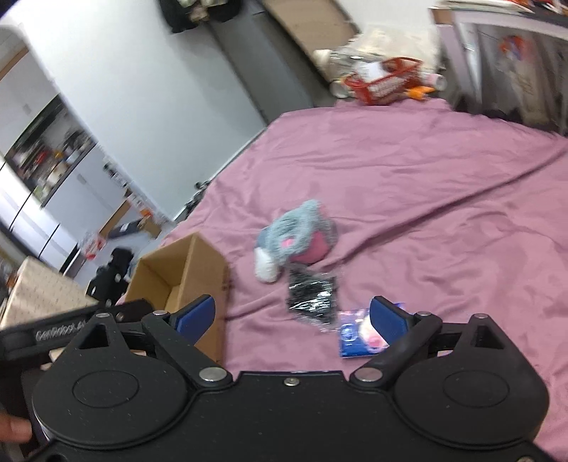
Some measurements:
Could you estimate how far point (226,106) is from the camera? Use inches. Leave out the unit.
59.2

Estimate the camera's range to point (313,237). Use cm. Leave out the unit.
32.5

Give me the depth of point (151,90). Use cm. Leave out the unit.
115.1

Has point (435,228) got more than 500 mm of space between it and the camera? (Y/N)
N

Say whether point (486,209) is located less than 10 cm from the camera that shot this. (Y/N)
N

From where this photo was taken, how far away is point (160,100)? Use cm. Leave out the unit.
121.0

